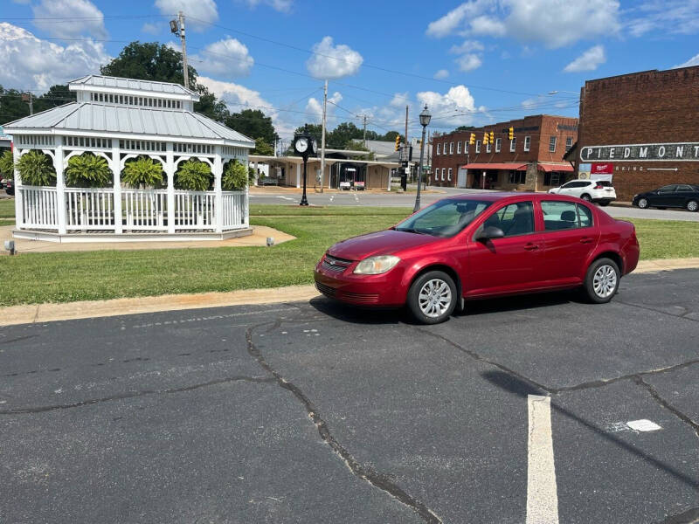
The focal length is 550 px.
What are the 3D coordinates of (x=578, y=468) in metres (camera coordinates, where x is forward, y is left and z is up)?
(3.37, -1.41, -1.27)

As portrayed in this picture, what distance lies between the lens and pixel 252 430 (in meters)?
3.79

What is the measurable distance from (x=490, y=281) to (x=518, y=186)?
194 feet

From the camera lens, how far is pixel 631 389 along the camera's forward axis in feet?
15.2

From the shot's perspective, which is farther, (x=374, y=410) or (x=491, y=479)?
(x=374, y=410)

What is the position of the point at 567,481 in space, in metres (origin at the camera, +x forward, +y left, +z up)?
(3.22, -1.28, -1.29)

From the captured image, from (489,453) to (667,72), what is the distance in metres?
40.0

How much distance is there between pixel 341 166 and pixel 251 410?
59.3 metres

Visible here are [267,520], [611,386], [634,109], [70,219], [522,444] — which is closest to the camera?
[267,520]

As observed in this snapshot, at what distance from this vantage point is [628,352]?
221 inches

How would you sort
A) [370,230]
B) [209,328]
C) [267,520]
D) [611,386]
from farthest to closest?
[370,230] > [209,328] > [611,386] > [267,520]

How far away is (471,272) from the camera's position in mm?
6609

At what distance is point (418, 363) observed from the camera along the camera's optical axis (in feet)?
17.0

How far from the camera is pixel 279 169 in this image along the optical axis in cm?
6744

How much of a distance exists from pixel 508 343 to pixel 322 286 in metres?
2.31

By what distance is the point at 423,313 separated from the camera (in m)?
6.41

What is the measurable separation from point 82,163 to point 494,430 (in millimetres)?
12081

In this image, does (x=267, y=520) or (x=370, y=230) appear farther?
(x=370, y=230)

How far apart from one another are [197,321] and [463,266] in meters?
3.26

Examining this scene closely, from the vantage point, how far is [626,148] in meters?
38.1

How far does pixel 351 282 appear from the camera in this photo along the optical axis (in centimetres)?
629

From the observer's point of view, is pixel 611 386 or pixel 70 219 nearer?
pixel 611 386

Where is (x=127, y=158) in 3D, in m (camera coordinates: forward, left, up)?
(13.53, 5.50, 2.56)
